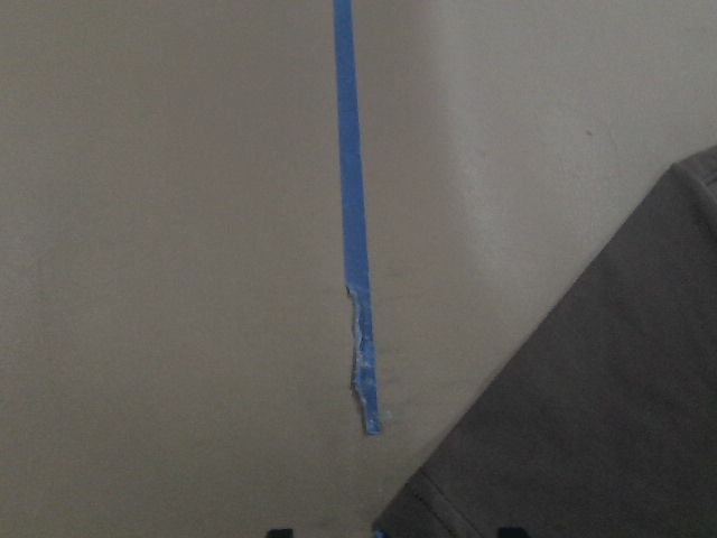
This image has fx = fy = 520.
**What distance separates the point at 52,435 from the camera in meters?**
Approx. 0.180 m.

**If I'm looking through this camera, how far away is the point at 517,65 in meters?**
Approx. 0.282 m.

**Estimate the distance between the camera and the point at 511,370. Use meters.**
Approx. 0.202 m.

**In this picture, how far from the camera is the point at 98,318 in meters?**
Approx. 0.200 m.

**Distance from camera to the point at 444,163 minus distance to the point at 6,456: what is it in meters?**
Approx. 0.071 m.

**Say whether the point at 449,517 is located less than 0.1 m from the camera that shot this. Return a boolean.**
False

